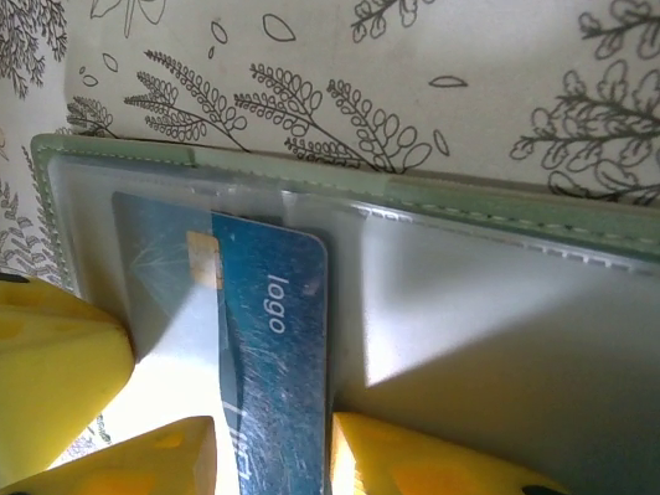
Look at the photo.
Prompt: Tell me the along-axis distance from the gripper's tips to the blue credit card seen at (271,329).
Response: 0.007 m.

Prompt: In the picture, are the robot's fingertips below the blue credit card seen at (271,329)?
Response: Yes.

